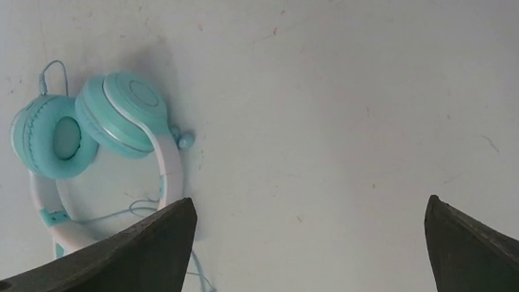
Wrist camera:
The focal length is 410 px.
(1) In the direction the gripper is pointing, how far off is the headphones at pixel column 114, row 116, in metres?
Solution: 0.189 metres.
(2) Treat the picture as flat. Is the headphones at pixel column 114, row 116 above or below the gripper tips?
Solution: Above.
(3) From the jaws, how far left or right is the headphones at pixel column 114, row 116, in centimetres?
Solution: 18.0 centimetres left.
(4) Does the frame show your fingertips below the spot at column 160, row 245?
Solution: No.
